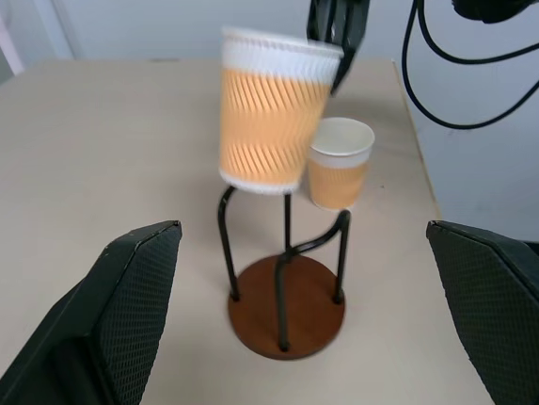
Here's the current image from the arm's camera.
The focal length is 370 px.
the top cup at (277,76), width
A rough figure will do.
0.06 m
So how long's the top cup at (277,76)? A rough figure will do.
0.10 m
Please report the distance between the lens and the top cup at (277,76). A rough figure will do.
0.21 m
